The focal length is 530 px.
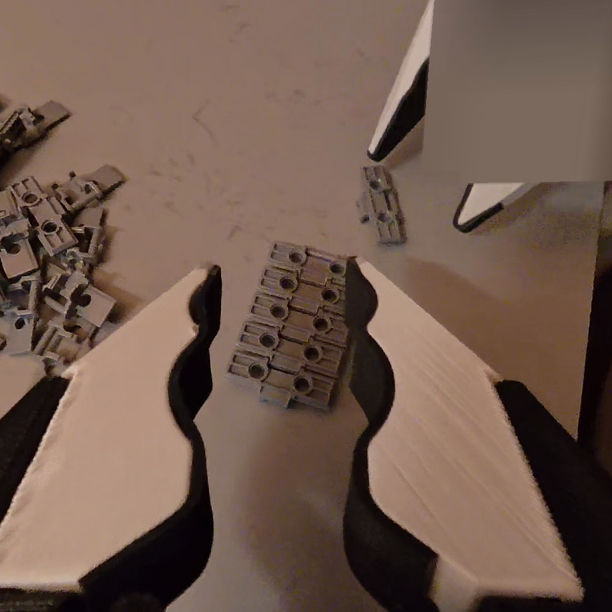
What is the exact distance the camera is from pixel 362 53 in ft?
0.889

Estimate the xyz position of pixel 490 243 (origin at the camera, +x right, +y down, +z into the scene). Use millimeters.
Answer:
(75, -25, 224)

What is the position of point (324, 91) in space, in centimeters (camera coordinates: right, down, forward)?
(0.8, -10.0, 25.7)

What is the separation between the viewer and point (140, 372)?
0.094 meters

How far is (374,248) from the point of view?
0.219 m

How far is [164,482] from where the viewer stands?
0.074 m

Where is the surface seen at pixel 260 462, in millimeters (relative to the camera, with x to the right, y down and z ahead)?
(-16, 53, 175)

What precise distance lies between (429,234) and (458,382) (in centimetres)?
13.8

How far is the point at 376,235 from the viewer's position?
0.725ft

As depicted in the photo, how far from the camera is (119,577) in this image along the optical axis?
0.062 meters

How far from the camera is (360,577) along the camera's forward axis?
0.251 feet

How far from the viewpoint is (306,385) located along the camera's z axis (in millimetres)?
185

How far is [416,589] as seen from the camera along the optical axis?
0.067 meters
